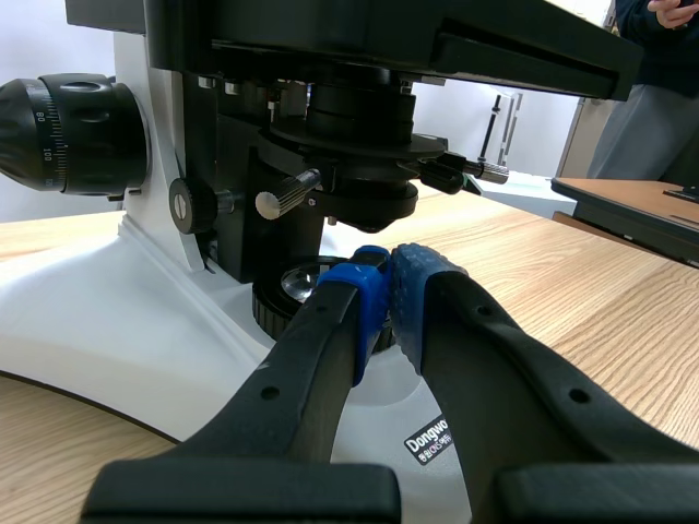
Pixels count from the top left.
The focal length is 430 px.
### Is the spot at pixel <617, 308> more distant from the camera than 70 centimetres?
No

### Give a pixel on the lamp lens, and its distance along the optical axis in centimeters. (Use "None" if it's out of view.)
<303, 282>, 18 centimetres

